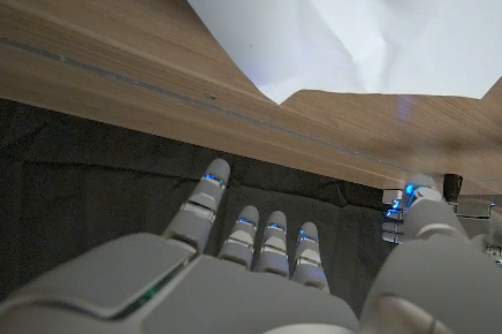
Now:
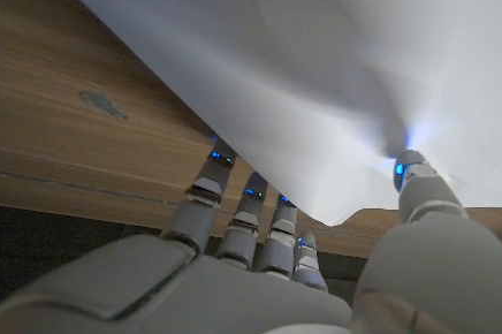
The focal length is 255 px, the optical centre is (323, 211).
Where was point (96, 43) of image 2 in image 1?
out of view
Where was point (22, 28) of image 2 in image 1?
out of view
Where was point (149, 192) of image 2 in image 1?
[34, 38]
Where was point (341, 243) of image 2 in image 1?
[285, 147]
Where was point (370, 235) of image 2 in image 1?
[313, 134]
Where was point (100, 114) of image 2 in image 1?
out of view
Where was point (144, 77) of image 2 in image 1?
out of view
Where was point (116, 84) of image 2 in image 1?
out of view
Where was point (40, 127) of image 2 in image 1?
out of view
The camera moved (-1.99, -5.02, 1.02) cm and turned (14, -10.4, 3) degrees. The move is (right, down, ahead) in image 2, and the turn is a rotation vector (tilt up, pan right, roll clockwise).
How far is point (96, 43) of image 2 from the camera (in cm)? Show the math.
Same point in image 1: out of view, so can't triangulate
Depth by eye ~ 11.0 cm
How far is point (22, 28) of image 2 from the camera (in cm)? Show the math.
Same point in image 1: out of view, so can't triangulate
Depth by eye ~ 10.6 cm
